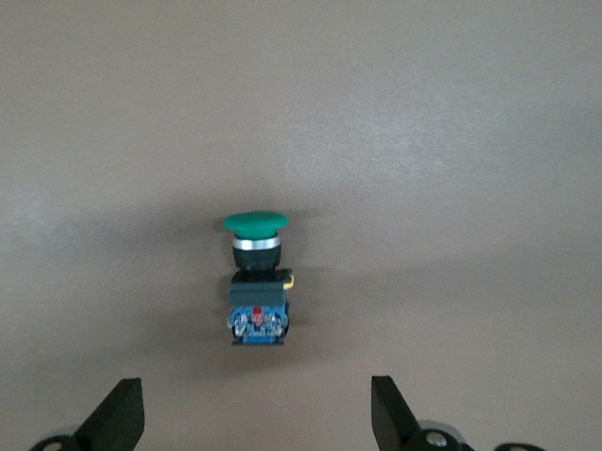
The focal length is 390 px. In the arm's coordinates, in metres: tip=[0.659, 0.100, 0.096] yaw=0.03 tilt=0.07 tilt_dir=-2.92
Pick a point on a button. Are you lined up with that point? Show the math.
Button: at (256, 283)
Going straight down, the gripper lands at: (271, 331)
Gap right in the image ≈ -0.008 m
Gap up in the image ≈ 0.029 m
Image right, in the arm's axes = (cos(yaw), sin(yaw)) = (cos(0.03), sin(0.03)) = (1.000, 0.030)
Image up, in the arm's axes = (-sin(yaw), cos(yaw)) = (-0.030, 1.000)
Move = gap right · image right + gap up · image up = -0.008 · (1.000, 0.030) + 0.029 · (-0.030, 1.000) = (-0.009, 0.029) m
New position = tip + move = (0.659, 0.100) + (-0.009, 0.029) = (0.650, 0.129) m
Distance to move = √((-0.009)² + 0.029²) = 0.030 m
Lined up (within 0.02 m)? 0.030 ≥ 0.02, so no
